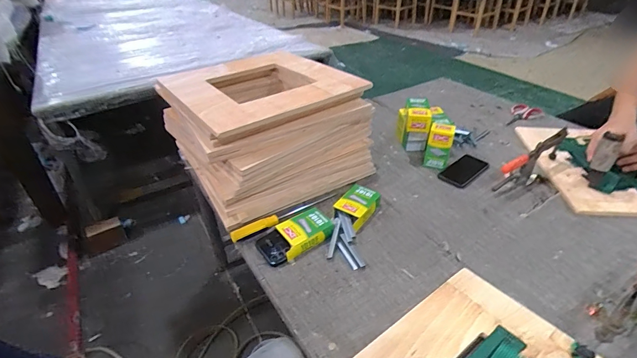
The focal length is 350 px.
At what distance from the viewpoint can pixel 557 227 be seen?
807 mm

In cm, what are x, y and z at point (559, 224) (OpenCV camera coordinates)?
(55.7, 10.4, 81.3)

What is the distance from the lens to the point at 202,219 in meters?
1.63

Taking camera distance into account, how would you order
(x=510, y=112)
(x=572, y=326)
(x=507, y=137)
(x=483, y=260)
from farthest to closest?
(x=510, y=112), (x=507, y=137), (x=483, y=260), (x=572, y=326)

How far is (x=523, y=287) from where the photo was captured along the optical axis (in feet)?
2.23

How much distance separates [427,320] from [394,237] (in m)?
0.22

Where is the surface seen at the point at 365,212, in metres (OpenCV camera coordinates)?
(0.108, 0.079, 0.816)

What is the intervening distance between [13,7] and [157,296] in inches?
67.88

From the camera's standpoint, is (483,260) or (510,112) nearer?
(483,260)

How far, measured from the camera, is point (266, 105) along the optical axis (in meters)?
0.80

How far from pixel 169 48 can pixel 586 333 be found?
76.60 inches

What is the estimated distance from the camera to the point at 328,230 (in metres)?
0.78

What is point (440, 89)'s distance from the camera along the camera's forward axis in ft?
4.79

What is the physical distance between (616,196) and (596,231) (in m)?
0.17

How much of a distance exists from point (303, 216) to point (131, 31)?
174.6cm

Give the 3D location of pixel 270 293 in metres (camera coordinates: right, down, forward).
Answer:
(-0.093, 0.220, 0.677)

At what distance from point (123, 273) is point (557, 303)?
1.43 metres

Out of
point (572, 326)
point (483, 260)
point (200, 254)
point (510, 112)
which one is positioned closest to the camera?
point (572, 326)

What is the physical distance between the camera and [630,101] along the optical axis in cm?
90.4

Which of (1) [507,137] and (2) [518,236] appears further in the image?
(1) [507,137]

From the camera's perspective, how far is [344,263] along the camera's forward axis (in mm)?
726

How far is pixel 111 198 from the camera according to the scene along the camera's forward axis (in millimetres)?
1737

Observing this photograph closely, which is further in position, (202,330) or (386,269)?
(202,330)
